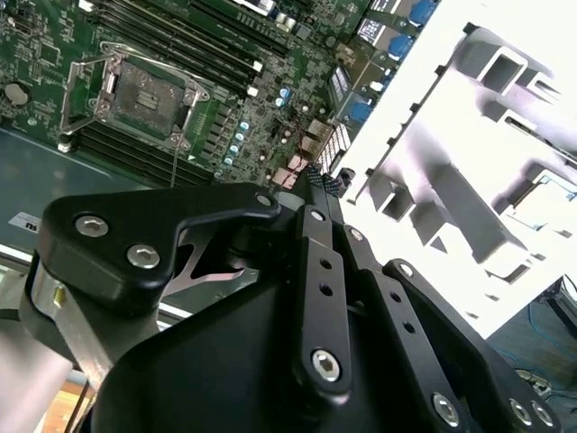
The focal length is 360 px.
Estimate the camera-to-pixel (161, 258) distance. Approximately 7.5 centimeters
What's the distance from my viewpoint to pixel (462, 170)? Approximately 38.0 centimeters
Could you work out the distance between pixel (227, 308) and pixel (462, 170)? Approximately 37.0 centimeters
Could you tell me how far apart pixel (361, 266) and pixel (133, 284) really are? Approximately 6.5 centimeters
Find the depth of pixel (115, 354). Approximately 6.5 centimeters
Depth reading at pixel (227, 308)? Approximately 7.6 centimeters
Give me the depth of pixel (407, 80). Approximately 17.8 centimeters
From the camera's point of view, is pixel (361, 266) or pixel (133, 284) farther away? Pixel (361, 266)
